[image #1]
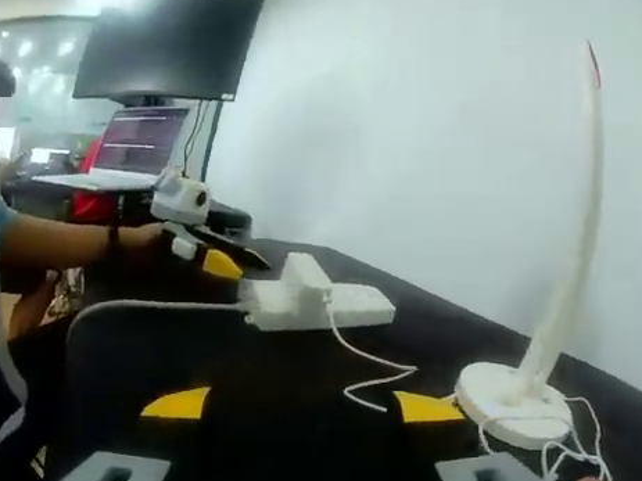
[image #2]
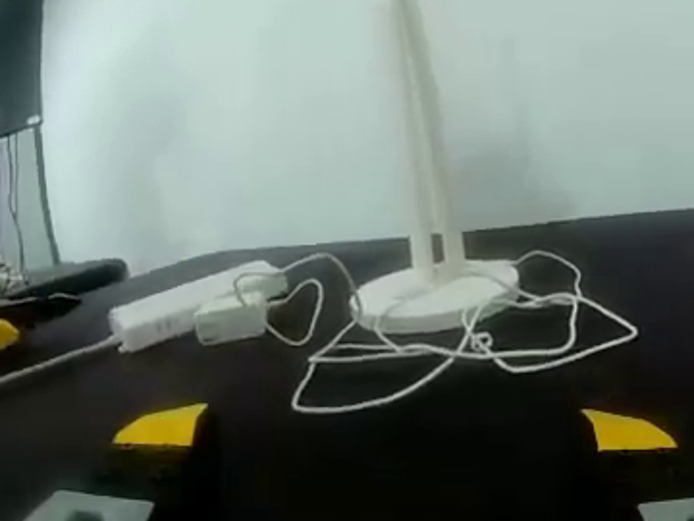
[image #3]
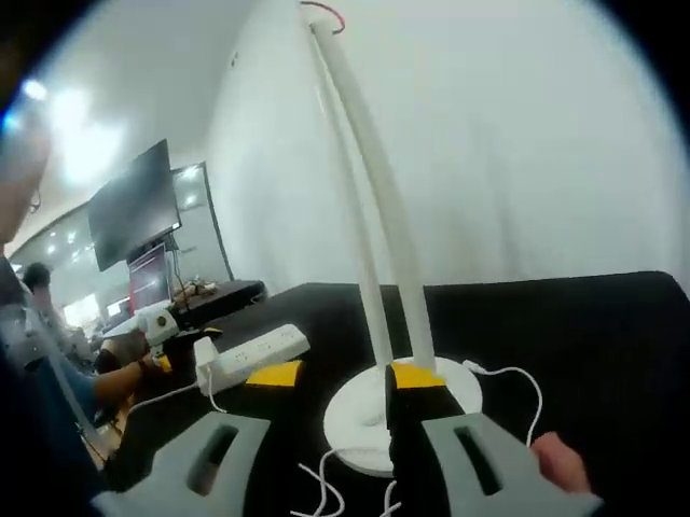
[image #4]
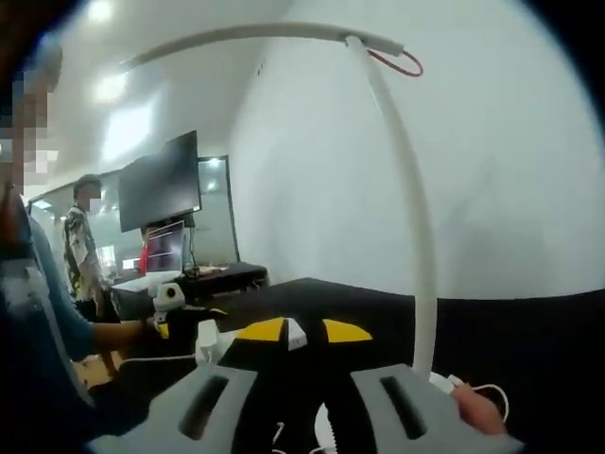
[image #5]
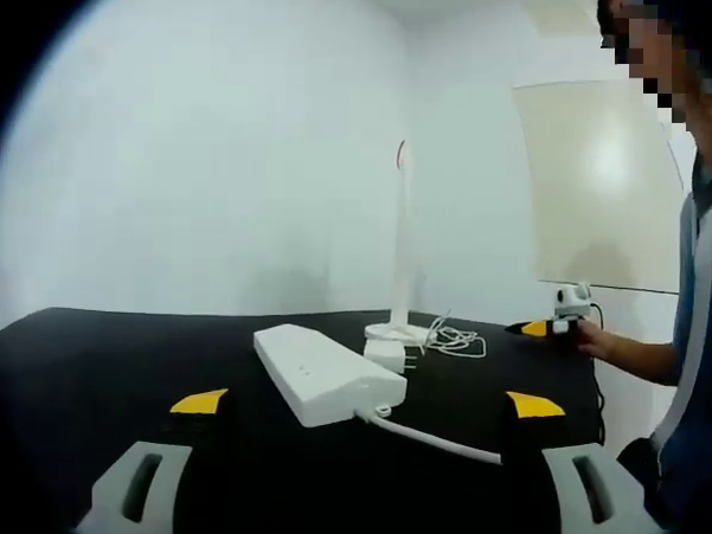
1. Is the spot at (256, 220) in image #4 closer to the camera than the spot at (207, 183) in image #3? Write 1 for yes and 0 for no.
1
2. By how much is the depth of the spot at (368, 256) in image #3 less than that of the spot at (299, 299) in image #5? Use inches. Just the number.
21.2
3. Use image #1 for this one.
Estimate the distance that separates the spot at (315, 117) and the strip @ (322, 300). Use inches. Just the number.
41.5
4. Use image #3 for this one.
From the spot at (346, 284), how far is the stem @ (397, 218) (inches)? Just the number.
22.7
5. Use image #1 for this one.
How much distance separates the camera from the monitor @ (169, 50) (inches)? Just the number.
24.7
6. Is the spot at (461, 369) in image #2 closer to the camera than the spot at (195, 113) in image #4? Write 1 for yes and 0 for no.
1
